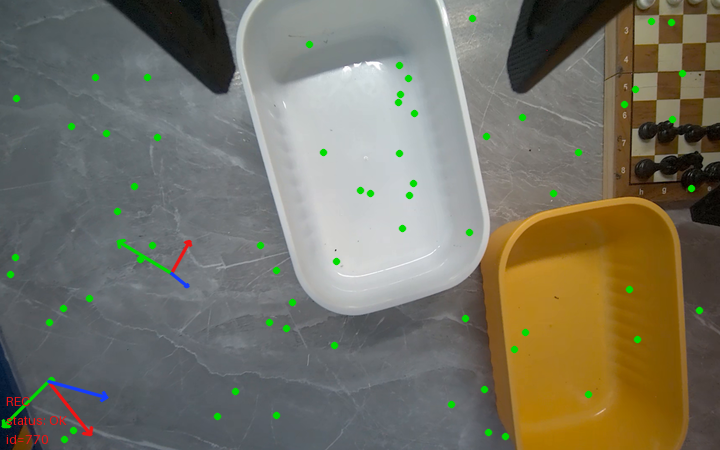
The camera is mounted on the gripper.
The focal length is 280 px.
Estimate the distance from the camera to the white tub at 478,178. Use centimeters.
About 22.7 centimetres.
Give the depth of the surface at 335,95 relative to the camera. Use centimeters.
About 28.7 centimetres.
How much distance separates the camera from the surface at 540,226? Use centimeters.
About 29.3 centimetres.
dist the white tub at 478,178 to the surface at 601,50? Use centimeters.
About 21.4 centimetres.
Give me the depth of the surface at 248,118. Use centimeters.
About 28.9 centimetres.
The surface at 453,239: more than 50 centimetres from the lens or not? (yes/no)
No.
